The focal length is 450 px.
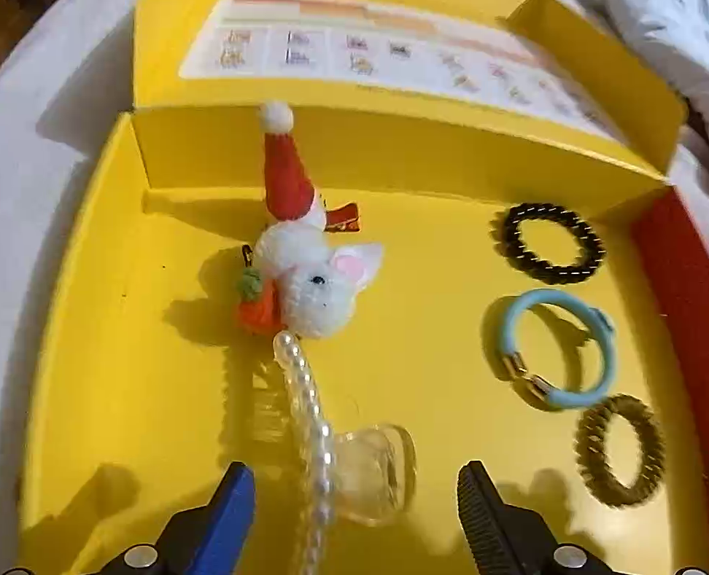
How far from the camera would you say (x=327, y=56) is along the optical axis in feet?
0.784

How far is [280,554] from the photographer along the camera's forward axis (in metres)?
0.148

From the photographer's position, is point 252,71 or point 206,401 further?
point 252,71

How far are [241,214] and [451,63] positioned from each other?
169 millimetres

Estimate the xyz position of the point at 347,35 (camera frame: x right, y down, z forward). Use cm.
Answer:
(-0.4, -16.9, 26.7)

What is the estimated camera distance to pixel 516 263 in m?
0.240

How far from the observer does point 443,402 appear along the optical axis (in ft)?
0.624

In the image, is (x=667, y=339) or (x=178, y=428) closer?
(x=178, y=428)

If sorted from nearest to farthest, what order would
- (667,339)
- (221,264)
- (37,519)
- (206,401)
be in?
1. (37,519)
2. (206,401)
3. (221,264)
4. (667,339)

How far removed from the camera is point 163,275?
0.202 m

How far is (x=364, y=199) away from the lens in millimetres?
246

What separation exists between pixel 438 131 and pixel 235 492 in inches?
7.53

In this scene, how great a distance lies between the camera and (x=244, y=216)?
227mm

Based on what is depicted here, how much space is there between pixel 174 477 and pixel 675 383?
0.912 ft

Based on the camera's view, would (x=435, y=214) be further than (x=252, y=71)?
Yes

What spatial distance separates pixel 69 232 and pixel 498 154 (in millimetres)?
228

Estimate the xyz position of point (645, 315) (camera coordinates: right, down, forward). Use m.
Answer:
(0.184, 0.011, 0.243)

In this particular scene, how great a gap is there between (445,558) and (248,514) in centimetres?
9.7

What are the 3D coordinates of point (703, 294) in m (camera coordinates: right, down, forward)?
(0.213, -0.006, 0.216)

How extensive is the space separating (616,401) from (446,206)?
0.466ft

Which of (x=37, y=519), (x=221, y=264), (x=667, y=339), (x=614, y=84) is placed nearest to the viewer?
(x=37, y=519)

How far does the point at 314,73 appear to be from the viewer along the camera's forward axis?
223 mm

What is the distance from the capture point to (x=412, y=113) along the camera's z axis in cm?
21.2
